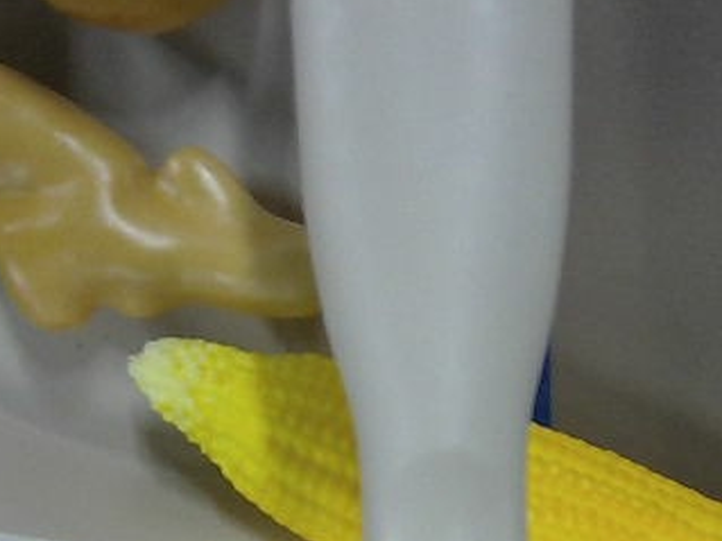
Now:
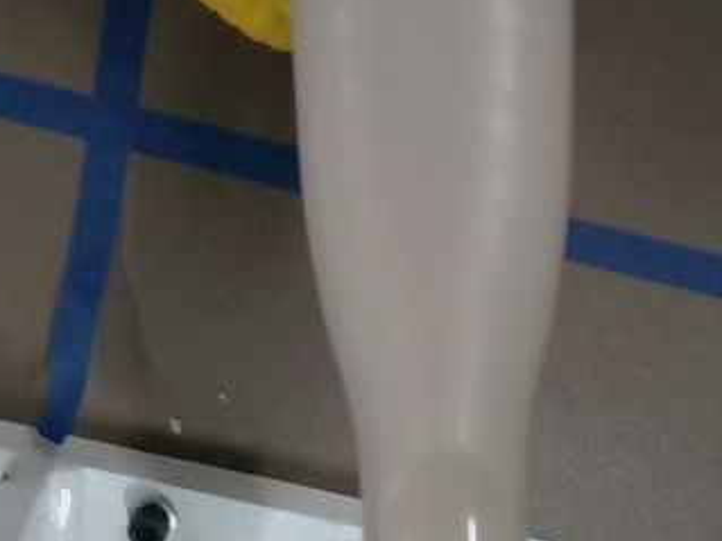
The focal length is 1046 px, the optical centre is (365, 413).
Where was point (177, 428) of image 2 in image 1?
out of view
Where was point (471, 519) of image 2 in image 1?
moved
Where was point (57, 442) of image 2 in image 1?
out of view
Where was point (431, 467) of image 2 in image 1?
moved
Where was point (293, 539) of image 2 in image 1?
out of view
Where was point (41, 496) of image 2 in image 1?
out of view
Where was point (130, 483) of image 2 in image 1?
out of view
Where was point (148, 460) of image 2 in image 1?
out of view
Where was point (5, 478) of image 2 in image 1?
out of view
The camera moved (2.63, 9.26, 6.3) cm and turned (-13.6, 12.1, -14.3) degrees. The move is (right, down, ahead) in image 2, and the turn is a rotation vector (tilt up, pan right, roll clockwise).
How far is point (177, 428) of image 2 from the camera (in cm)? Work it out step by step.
Match in image 1: out of view, so can't triangulate
Estimated depth: about 26.6 cm
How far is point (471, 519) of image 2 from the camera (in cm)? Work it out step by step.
Match in image 1: it moved, so can't triangulate
Estimated depth: about 12.1 cm
